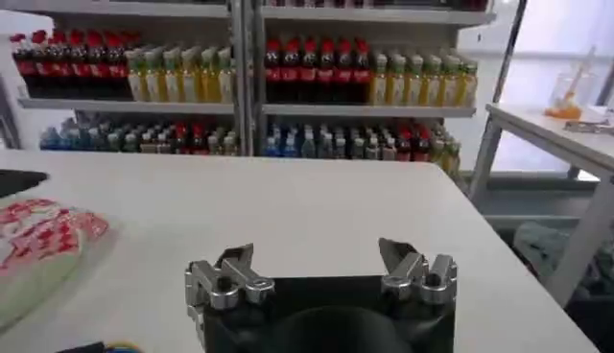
* **lens-to-surface at x=63, y=208 distance (m):** 0.41
* **camera range to the surface at x=454, y=82 (m):** 1.27
* **camera-to-surface at x=120, y=312 distance (m):** 0.30
* **the surface at x=178, y=101 depth value (m):** 1.31
* **the surface at x=185, y=93 to the surface at x=120, y=312 dist (m):** 1.16
* **distance camera to the surface at x=283, y=56 (m):** 1.26
* **the surface at x=527, y=107 camera range (m):** 1.15
* **the surface at x=185, y=93 depth (m):** 1.30
